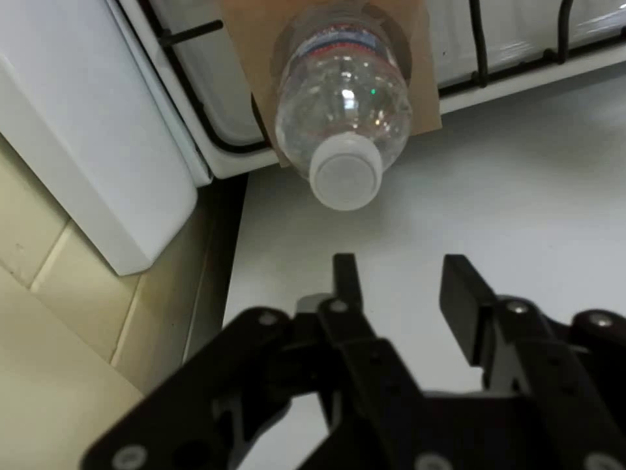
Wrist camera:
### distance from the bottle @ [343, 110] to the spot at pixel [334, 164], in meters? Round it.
Approx. 0.03m.

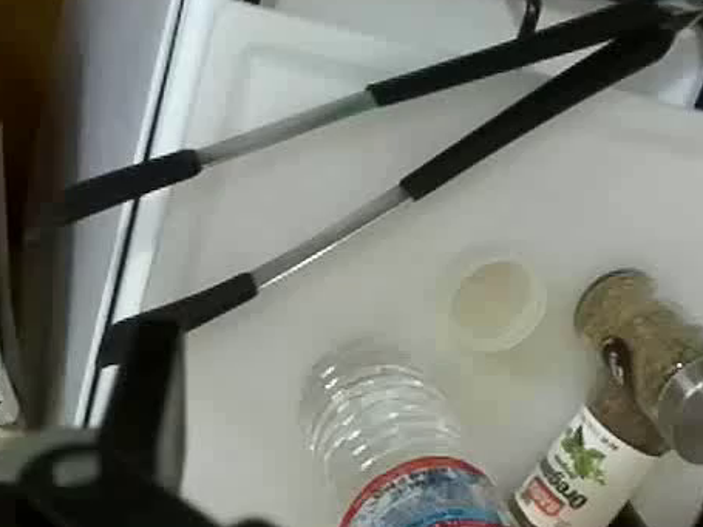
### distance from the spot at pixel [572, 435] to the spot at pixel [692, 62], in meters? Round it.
Approx. 0.18m.

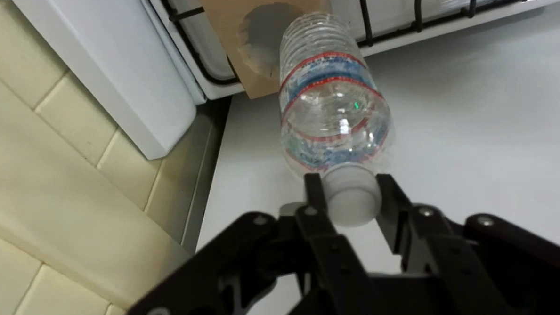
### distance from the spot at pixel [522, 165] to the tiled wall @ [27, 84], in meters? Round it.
Approx. 0.50m.

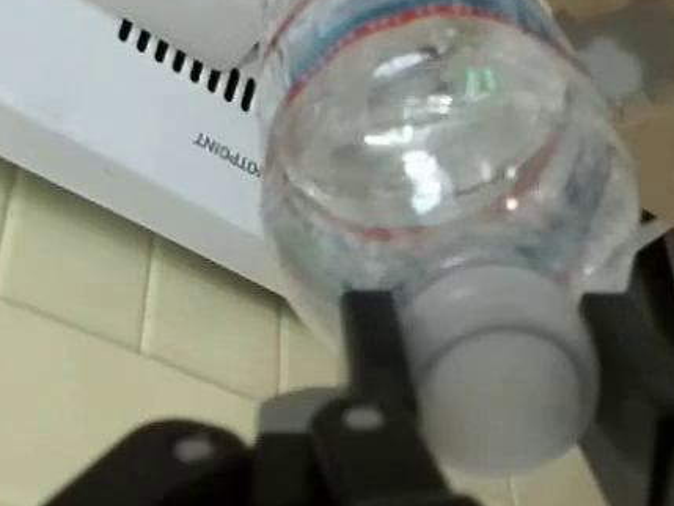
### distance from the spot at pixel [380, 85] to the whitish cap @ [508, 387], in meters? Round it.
Approx. 0.05m.

